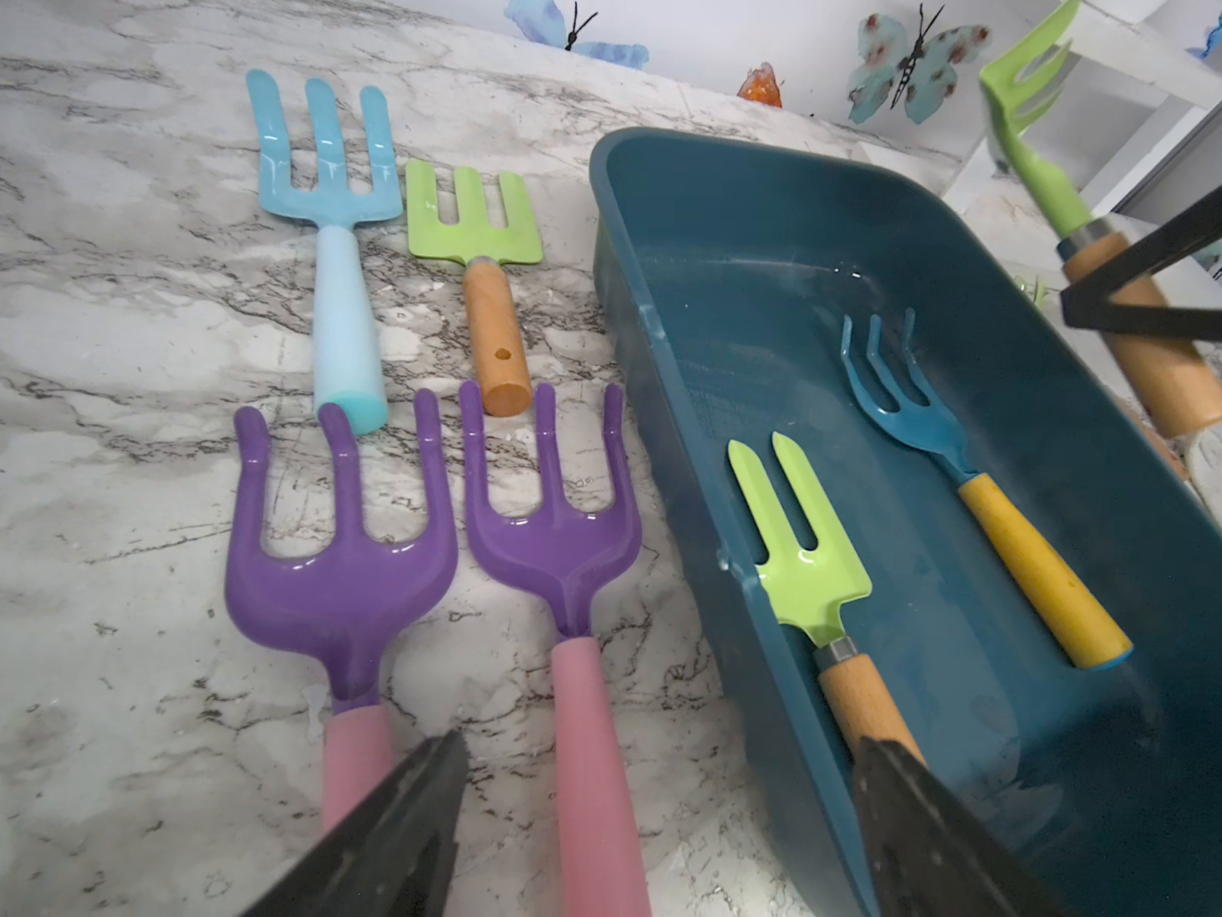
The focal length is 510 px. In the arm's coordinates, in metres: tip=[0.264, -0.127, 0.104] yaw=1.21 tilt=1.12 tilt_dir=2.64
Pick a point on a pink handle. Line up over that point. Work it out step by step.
Pink handle: pixel (591, 778)
Where the gripper would land: (586, 799)
Error right in the picture: about 0.001 m
Error up in the picture: about 0.005 m
Picture right, in the arm's axes = (cos(yaw), sin(yaw)) = (cos(1.21), sin(1.21)) = (0.353, 0.936)
Picture up, in the arm's axes = (-sin(yaw), cos(yaw)) = (-0.936, 0.353)
Move = error right * picture right + error up * picture up = 0.001 * (0.353, 0.936) + 0.005 * (-0.936, 0.353) = (-0.004, 0.003) m
Target = tip + move = (0.264, -0.127) + (-0.004, 0.003) = (0.260, -0.124) m
Distance to move = sqrt((-0.004)^2 + 0.003^2) = 0.005 m
Lined up before moving (within 0.02 m)? 0.005 < 0.02, so yes
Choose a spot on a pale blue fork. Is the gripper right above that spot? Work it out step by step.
Pale blue fork: pixel (347, 345)
Where the gripper would land: (586, 799)
Error right in the picture: about -0.110 m
Error up in the picture: about 0.141 m
Picture right, in the arm's axes = (cos(yaw), sin(yaw)) = (cos(1.21), sin(1.21)) = (0.353, 0.936)
Picture up, in the arm's axes = (-sin(yaw), cos(yaw)) = (-0.936, 0.353)
Move = error right * picture right + error up * picture up = -0.110 * (0.353, 0.936) + 0.141 * (-0.936, 0.353) = (-0.171, -0.053) m
Target = tip + move = (0.264, -0.127) + (-0.171, -0.053) = (0.093, -0.180) m
Distance to move = sqrt((-0.171)^2 + (-0.053)^2) = 0.179 m
Lined up (within 0.02 m)? 0.179 >= 0.02, so no
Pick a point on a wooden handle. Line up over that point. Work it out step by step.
Wooden handle: pixel (499, 358)
Where the gripper would land: (586, 799)
Error right in the picture: about -0.053 m
Error up in the picture: about 0.154 m
Picture right, in the arm's axes = (cos(yaw), sin(yaw)) = (cos(1.21), sin(1.21)) = (0.353, 0.936)
Picture up, in the arm's axes = (-sin(yaw), cos(yaw)) = (-0.936, 0.353)
Move = error right * picture right + error up * picture up = -0.053 * (0.353, 0.936) + 0.154 * (-0.936, 0.353) = (-0.163, 0.005) m
Target = tip + move = (0.264, -0.127) + (-0.163, 0.005) = (0.101, -0.122) m
Distance to move = sqrt((-0.163)^2 + 0.005^2) = 0.163 m
Lined up before moving (within 0.02 m)? 0.163 >= 0.02, so no
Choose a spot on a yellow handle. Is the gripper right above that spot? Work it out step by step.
Yellow handle: pixel (1095, 641)
Where the gripper would land: (586, 799)
Error right in the picture: about 0.228 m
Error up in the picture: about 0.062 m
Picture right, in the arm's axes = (cos(yaw), sin(yaw)) = (cos(1.21), sin(1.21)) = (0.353, 0.936)
Picture up, in the arm's axes = (-sin(yaw), cos(yaw)) = (-0.936, 0.353)
Move = error right * picture right + error up * picture up = 0.228 * (0.353, 0.936) + 0.062 * (-0.936, 0.353) = (0.022, 0.235) m
Target = tip + move = (0.264, -0.127) + (0.022, 0.235) = (0.286, 0.108) m
Distance to move = sqrt(0.022^2 + 0.235^2) = 0.236 m
Lined up (within 0.02 m)? 0.236 >= 0.02, so no
